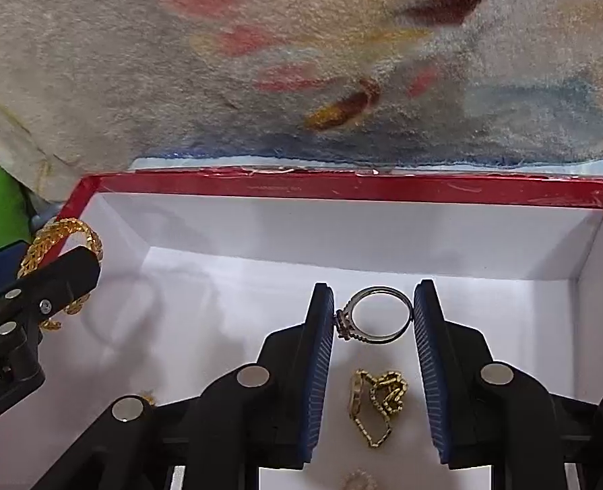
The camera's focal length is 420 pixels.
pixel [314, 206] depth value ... 21 cm
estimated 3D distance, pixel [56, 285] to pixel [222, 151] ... 18 cm
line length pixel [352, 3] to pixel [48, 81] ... 23 cm
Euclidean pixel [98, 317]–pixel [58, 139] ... 15 cm
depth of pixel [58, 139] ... 30 cm
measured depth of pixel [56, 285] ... 14 cm
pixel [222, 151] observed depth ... 29 cm
